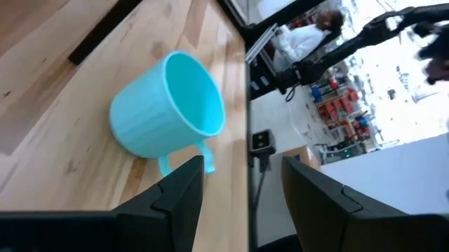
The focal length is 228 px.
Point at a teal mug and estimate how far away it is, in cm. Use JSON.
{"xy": [168, 105], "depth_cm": 18.2}
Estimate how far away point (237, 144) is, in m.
0.453
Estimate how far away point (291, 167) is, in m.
0.091
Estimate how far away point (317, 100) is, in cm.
445.9
